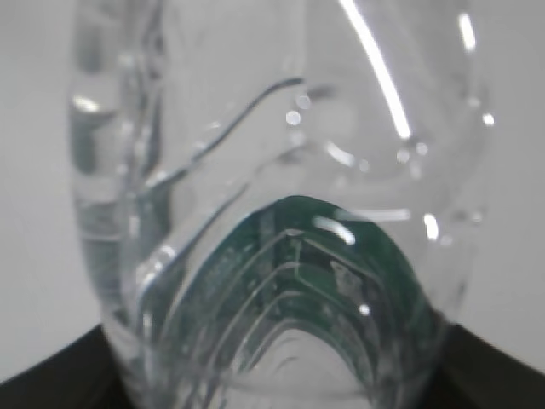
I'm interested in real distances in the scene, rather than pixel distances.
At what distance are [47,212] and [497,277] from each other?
17.08 inches

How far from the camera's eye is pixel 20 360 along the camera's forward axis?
0.453 metres

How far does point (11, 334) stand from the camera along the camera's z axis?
435 mm

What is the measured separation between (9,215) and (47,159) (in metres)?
0.066

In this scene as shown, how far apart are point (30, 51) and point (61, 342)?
1.103ft

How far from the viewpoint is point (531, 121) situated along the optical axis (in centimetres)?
32.5

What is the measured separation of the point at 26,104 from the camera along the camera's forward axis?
15.64 inches

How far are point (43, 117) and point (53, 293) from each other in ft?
0.660

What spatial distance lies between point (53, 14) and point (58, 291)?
30.0 cm

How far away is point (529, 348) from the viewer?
310mm

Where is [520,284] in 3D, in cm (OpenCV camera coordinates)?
(18.6, 7.2, 31.7)

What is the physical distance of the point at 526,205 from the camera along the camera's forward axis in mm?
322

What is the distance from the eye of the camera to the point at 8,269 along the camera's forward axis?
0.416 metres

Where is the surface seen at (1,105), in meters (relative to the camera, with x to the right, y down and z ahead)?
(-0.242, -0.074, 0.373)

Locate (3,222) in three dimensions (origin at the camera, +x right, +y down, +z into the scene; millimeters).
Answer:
(-257, 32, 399)

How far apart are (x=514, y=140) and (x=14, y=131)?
434 millimetres

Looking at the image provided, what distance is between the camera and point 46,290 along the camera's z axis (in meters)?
0.469

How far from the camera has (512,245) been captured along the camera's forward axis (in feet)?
1.061
